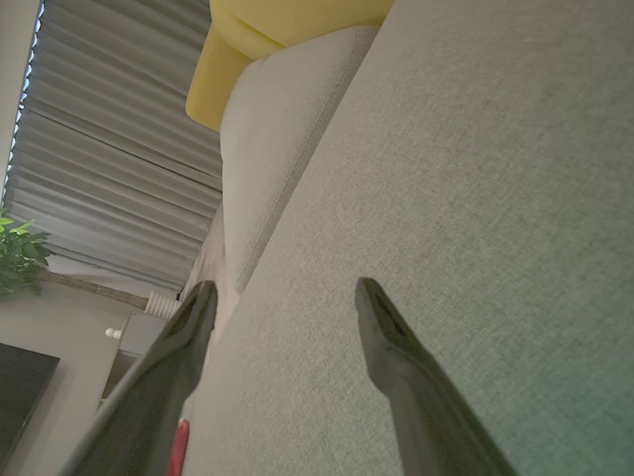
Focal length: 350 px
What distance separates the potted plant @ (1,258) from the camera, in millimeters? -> ~2632mm
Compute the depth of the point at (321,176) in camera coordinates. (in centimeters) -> ~34.6cm
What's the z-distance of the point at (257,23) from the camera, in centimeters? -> ~128.1cm
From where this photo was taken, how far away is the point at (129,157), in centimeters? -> ~342.9cm
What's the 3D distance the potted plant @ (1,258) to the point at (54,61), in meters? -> ~1.820m
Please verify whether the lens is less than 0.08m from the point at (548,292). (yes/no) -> No
